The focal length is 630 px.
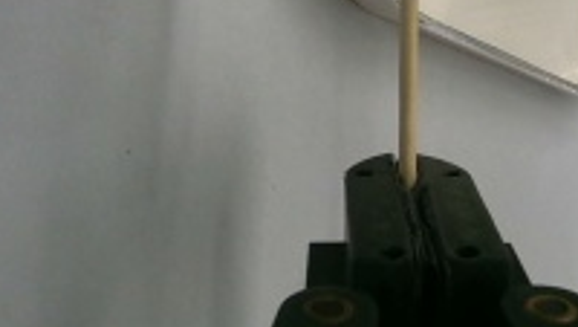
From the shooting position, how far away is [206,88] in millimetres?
125

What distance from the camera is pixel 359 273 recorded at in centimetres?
7.2

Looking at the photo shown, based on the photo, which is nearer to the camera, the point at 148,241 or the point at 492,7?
the point at 148,241

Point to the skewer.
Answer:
(406, 39)

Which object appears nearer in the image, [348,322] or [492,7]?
[348,322]

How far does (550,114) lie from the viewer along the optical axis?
0.207 m

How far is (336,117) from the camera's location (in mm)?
146

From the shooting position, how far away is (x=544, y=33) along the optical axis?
20.1cm

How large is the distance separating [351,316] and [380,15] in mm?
103

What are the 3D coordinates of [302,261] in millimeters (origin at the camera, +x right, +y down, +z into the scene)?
(3, 21, 138)

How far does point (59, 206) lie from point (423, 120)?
0.316 feet

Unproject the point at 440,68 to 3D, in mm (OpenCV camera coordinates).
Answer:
(42, -26, 171)

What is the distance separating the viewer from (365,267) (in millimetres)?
72

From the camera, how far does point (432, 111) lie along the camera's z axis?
0.551ft

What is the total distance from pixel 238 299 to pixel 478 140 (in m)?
0.091

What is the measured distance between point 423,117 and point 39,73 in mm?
97

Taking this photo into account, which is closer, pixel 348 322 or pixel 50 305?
pixel 348 322

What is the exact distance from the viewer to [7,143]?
103 millimetres
